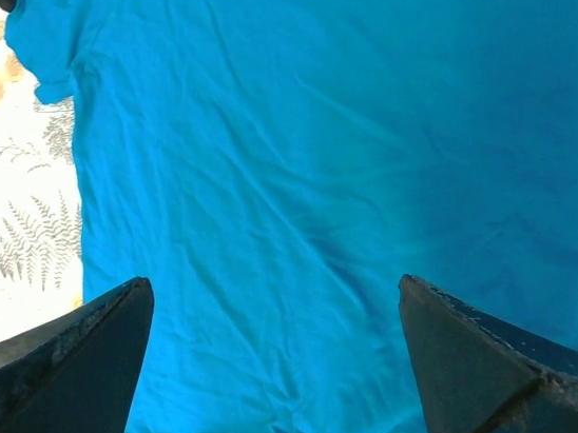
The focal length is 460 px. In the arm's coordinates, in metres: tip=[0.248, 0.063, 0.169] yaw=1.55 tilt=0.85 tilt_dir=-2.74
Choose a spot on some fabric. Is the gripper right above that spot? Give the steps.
Fabric: pixel (352, 126)
Spot straight below the gripper: (384, 226)
Error right in the image ≈ -0.021 m
Error up in the image ≈ 0.064 m
Image right, in the arm's axes = (cos(yaw), sin(yaw)) = (cos(1.55), sin(1.55)) = (0.021, 1.000)
Image up, in the arm's axes = (-sin(yaw), cos(yaw)) = (-1.000, 0.021)
Move = error right × image right + error up × image up = -0.021 × (0.021, 1.000) + 0.064 × (-1.000, 0.021) = (-0.064, -0.020) m
Target = tip + move = (0.248, 0.063) + (-0.064, -0.020) = (0.184, 0.043) m
Length of the move = √((-0.064)² + (-0.020)²) = 0.067 m
Lined up (within 0.02 m)? 0.067 ≥ 0.02, so no
